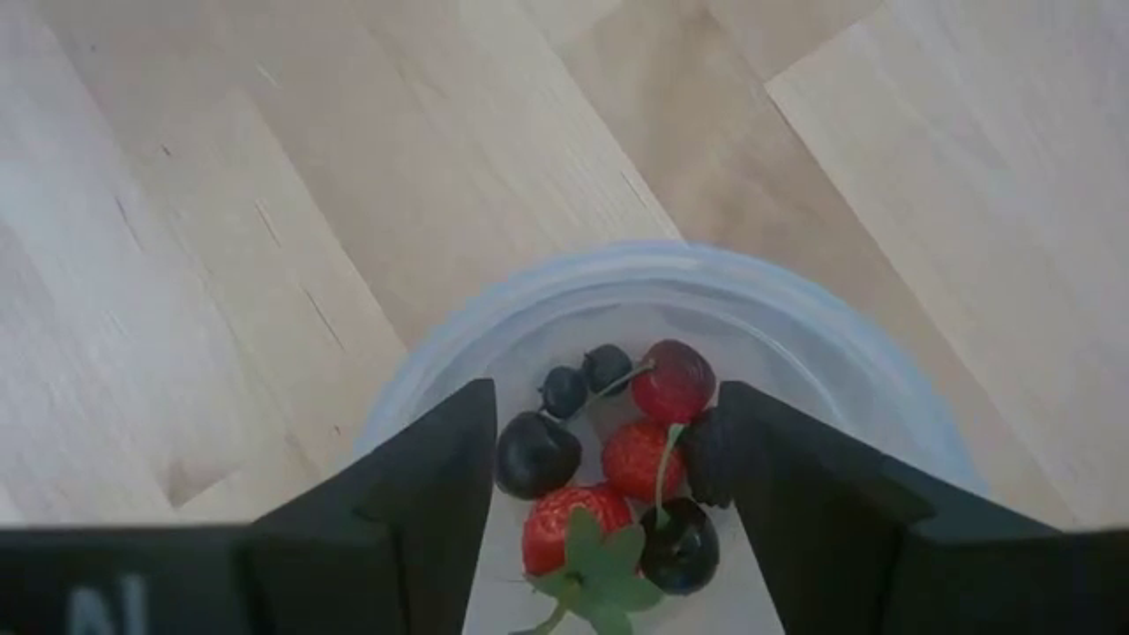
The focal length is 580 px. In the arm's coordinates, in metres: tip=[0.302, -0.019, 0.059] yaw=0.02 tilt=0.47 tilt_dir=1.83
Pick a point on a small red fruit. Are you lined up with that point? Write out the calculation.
Small red fruit: at (632, 448)
Spot straight below the gripper: (623, 398)
Gap right in the image ≈ 0.003 m
Gap up in the image ≈ -0.013 m
Image right, in the arm's axes = (cos(yaw), sin(yaw)) = (cos(0.02), sin(0.02)) = (1.000, 0.020)
Image up, in the arm's axes = (-sin(yaw), cos(yaw)) = (-0.020, 1.000)
Move = gap right * image right + gap up * image up = 0.003 * (1.000, 0.020) + (-0.013) * (-0.020, 1.000) = (0.003, -0.013) m
New position = tip + move = (0.302, -0.019) + (0.003, -0.013) = (0.305, -0.032) m
Length of the move = sqrt(0.003^2 + (-0.013)^2) = 0.013 m
Lined up (within 0.02 m)? 0.013 < 0.02, so yes
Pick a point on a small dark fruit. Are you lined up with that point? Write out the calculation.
Small dark fruit: at (561, 388)
Spot straight below the gripper: (623, 398)
Gap right in the image ≈ -0.017 m
Gap up in the image ≈ 0.002 m
Image right, in the arm's axes = (cos(yaw), sin(yaw)) = (cos(0.02), sin(0.02)) = (1.000, 0.020)
Image up, in the arm's axes = (-sin(yaw), cos(yaw)) = (-0.020, 1.000)
Move = gap right * image right + gap up * image up = -0.017 * (1.000, 0.020) + 0.002 * (-0.020, 1.000) = (-0.017, 0.002) m
New position = tip + move = (0.302, -0.019) + (-0.017, 0.002) = (0.285, -0.017) m
Length of the move = sqrt((-0.017)^2 + 0.002^2) = 0.017 m
Lined up (within 0.02 m)? 0.017 < 0.02, so yes
